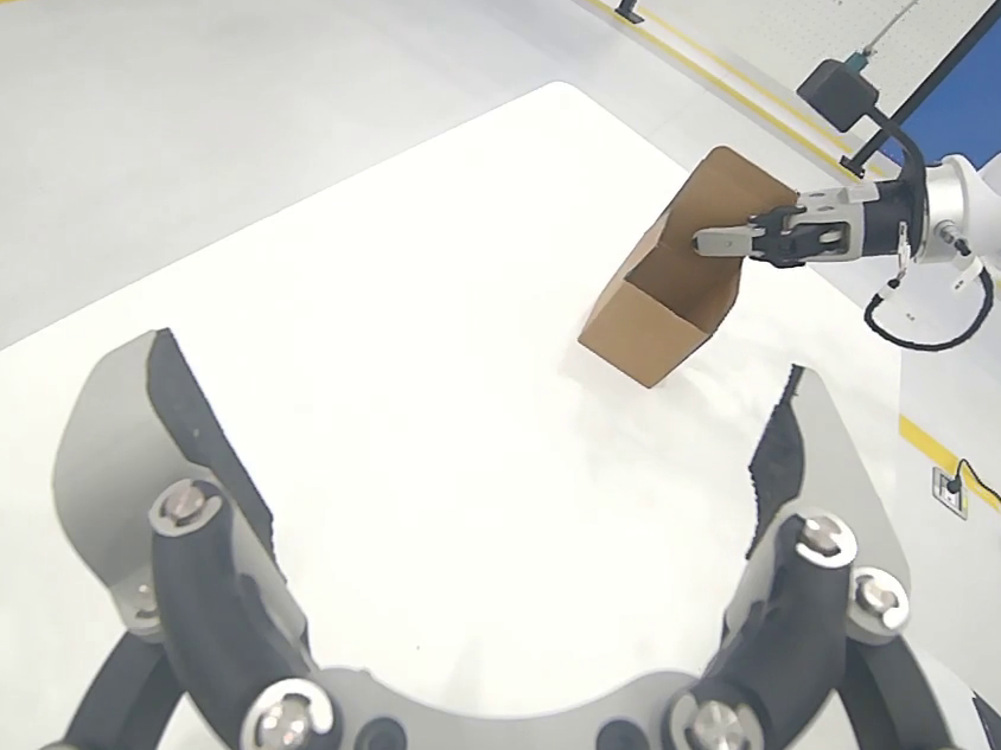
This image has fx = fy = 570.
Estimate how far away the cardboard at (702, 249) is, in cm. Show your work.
Actual span ≈ 19.5 cm
Opposite edges: (618, 369), (760, 169)
Span in the image = √((760 − 618)² + (369 − 169)²) = 245 px
Depth = focal length × actual span / span in the image = 570 × 19.5 / 245 = 45.4 cm
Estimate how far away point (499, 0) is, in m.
2.510
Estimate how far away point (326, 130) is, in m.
1.533
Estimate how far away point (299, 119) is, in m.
1.522
